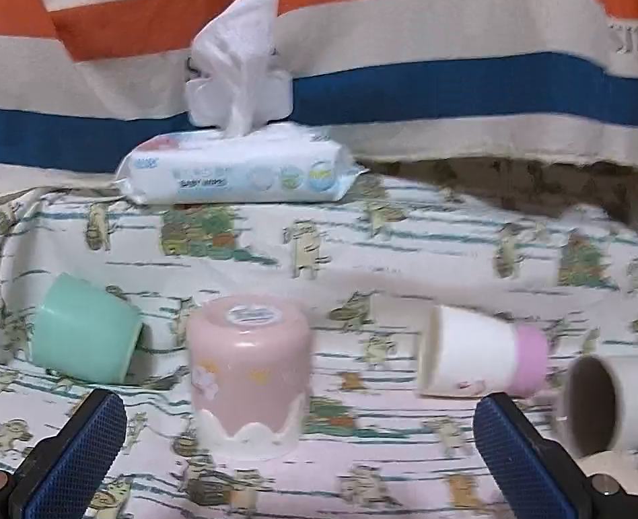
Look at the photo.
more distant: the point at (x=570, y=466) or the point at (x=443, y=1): The point at (x=443, y=1)
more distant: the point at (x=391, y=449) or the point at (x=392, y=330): The point at (x=392, y=330)
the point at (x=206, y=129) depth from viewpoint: 40.1 cm
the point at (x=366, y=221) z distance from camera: 37.0 cm
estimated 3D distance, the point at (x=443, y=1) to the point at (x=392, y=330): 34.5 cm
